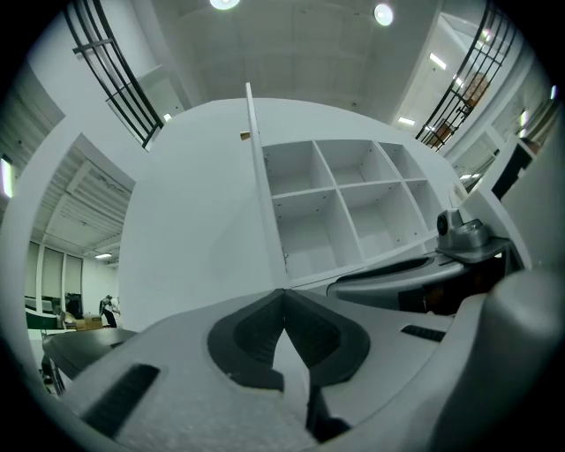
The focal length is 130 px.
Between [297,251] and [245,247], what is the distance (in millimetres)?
261

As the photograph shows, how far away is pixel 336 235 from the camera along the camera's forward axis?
0.575 meters

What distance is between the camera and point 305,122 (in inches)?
42.90

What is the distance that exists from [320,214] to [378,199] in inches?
14.86

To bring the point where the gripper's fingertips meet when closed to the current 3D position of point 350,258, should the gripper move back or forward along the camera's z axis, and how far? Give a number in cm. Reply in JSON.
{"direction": "forward", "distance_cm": 37.7}

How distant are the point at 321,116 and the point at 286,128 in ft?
1.595

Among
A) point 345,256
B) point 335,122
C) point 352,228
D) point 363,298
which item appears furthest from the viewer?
point 335,122

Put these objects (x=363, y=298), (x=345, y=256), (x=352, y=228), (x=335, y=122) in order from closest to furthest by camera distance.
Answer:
1. (x=363, y=298)
2. (x=352, y=228)
3. (x=345, y=256)
4. (x=335, y=122)

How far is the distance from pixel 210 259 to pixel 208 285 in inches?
5.28

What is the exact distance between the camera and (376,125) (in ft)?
3.788

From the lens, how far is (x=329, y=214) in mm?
609

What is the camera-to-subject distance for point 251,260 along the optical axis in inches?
25.21

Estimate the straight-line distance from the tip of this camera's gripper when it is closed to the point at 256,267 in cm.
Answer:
56.3

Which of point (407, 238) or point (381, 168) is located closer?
point (407, 238)

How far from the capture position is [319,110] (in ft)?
3.954

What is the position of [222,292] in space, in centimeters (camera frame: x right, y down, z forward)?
(-30.5, 34.7, 58.5)

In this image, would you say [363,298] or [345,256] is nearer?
[363,298]

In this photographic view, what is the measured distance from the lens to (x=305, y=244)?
658 mm

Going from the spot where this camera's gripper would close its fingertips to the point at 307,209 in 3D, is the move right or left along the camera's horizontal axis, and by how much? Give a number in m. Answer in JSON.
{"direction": "right", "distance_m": 0.110}

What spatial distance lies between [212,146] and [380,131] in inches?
68.24

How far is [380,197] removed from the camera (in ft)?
2.201

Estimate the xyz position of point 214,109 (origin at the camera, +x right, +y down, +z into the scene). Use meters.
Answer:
(-0.877, -1.456, 1.286)

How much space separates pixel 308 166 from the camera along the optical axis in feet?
2.519

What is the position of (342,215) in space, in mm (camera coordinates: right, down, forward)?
(232, -29, 501)

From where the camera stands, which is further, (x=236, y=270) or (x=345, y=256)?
(x=236, y=270)

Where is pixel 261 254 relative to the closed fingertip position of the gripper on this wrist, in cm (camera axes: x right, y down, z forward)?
(-11.6, 10.4, 54.2)

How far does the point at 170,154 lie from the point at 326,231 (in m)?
1.515
